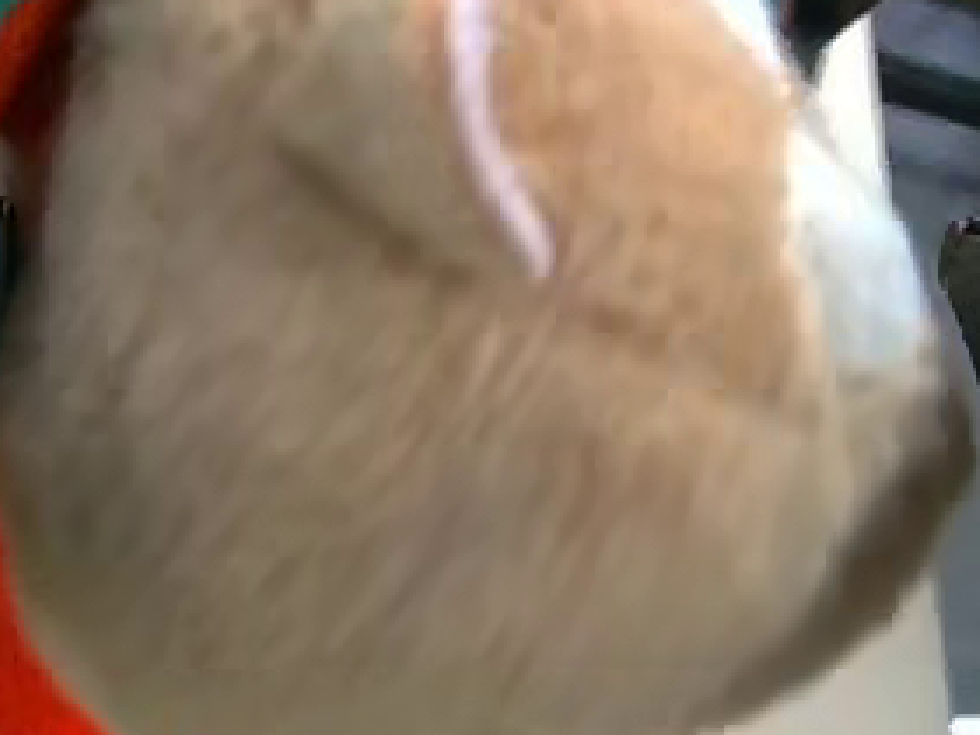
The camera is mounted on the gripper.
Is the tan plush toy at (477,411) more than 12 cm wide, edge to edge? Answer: no
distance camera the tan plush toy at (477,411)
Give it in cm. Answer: 8.0 cm
